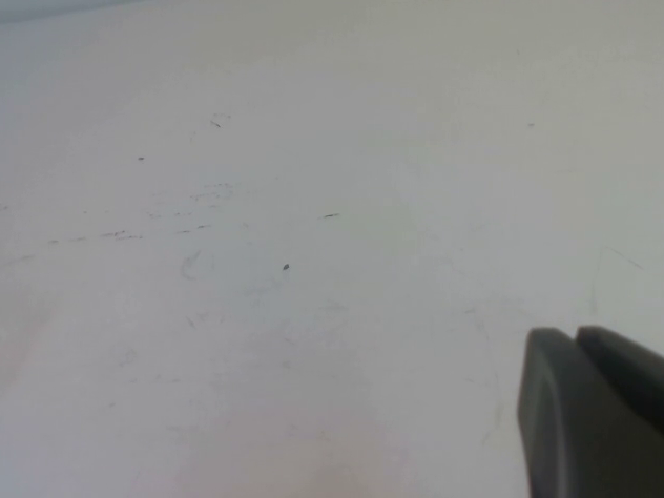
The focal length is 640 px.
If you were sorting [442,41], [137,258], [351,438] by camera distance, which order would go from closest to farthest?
[351,438] < [137,258] < [442,41]

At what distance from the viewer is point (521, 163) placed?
1.331 ft

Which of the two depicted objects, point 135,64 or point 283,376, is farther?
point 135,64

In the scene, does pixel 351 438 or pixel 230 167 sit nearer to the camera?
pixel 351 438

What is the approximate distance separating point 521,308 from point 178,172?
261 mm

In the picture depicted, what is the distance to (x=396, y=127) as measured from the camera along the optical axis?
1.505 feet

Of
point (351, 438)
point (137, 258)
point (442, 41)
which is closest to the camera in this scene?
point (351, 438)

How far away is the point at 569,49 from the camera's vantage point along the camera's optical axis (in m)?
0.502

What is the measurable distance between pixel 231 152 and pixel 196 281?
0.432ft

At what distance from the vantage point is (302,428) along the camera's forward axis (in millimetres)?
289

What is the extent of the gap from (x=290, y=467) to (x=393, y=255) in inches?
5.36

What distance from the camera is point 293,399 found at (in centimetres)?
30.1

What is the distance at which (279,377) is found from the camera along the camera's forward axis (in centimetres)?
31.2

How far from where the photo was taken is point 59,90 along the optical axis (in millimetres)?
589

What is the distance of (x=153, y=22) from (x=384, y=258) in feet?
1.480

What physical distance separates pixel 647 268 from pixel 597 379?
265mm

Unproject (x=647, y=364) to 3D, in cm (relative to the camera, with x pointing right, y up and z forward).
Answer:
(4.9, -1.8, 10.0)

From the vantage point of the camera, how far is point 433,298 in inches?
13.15

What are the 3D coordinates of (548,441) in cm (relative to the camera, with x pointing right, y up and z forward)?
(3.5, -3.1, 10.4)

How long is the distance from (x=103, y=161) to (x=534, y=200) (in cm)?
31.3

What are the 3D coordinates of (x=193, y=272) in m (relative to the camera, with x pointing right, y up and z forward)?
(-0.082, -0.014, 0.376)

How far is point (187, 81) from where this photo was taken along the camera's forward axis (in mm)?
564

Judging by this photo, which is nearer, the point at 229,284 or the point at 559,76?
the point at 229,284
